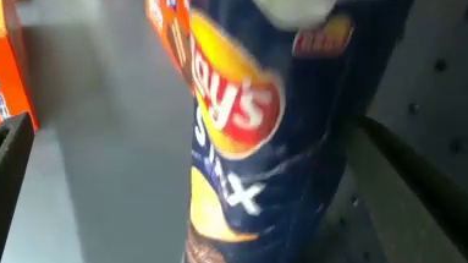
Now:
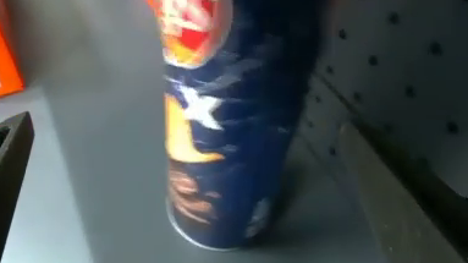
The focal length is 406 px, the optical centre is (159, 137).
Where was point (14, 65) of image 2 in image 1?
[30, 108]
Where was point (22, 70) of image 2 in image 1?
[36, 110]
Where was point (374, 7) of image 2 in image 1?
[394, 98]
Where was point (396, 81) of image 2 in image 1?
hidden
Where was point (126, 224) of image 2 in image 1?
out of view
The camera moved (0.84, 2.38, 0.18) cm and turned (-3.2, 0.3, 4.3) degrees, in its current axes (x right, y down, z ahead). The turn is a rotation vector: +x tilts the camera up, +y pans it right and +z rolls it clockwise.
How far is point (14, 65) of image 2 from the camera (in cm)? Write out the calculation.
Same point in image 1: (30, 108)
Lens distortion: small
With the camera's turn undone = (30, 108) rotated by (3.2, -0.3, -4.3) degrees = (24, 95)
Parallax in y = 95 - 65 = 30 px
Pixels from centre = 95 - 137 = -42 px
Depth = (focal length * move down - pixels from centre * move ahead) / parallax = (406 * 2.38 - (-42) * 0.18) / 30 = (966.28 - (-7.56)) / 30 = 973.84 / 30 = 32.5 cm
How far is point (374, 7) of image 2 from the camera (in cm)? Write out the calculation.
Same point in image 1: (394, 98)
Lens distortion: small
With the camera's turn undone = (394, 98) rotated by (3.2, -0.3, -4.3) degrees = (389, 58)
Parallax in y = 58 - 7 = 51 px
Pixels from centre = 58 - 137 = -79 px
Depth = (focal length * move down - pixels from centre * move ahead) / parallax = (406 * 2.38 - (-79) * 0.18) / 51 = (966.28 - (-14.22)) / 51 = 980.5 / 51 = 19.2 cm
